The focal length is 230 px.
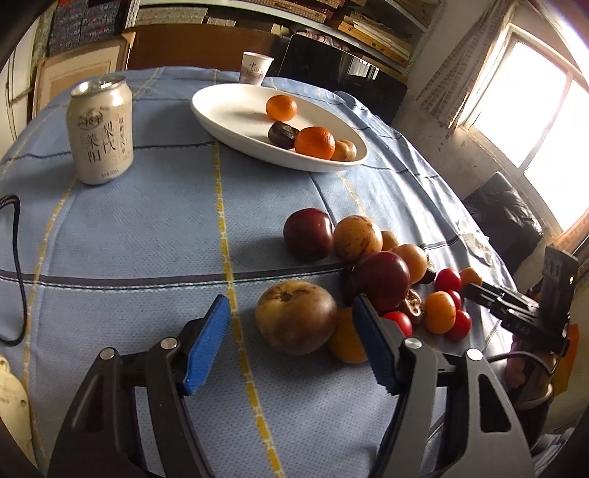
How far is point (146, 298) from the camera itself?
0.384 ft

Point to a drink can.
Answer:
[99, 132]

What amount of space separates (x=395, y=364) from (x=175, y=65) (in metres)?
1.41

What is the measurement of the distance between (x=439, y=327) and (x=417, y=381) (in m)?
0.15

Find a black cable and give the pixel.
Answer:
(17, 257)

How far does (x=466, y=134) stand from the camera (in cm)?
106.5

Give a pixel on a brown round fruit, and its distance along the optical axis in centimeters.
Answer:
(296, 317), 10.5 centimeters

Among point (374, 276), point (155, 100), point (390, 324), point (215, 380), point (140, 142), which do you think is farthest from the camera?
point (155, 100)

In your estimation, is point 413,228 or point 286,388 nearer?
point 286,388

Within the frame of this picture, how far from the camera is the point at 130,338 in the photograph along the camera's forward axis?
3.85 inches

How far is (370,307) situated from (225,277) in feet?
0.32

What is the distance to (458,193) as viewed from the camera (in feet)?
3.91

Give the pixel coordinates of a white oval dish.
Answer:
(236,127)

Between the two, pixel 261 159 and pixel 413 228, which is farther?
pixel 413 228

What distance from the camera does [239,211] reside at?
7.38 inches

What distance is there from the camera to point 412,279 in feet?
0.57

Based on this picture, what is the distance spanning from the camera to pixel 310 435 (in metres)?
0.09

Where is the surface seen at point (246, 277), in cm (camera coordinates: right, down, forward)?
(-3.1, 2.4, 15.3)

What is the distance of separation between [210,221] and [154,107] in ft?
0.86

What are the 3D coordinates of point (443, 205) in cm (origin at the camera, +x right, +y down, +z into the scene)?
(29.8, -7.3, 36.9)

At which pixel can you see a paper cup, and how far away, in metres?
(256,68), 0.391 metres

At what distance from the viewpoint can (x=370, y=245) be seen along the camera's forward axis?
177 millimetres
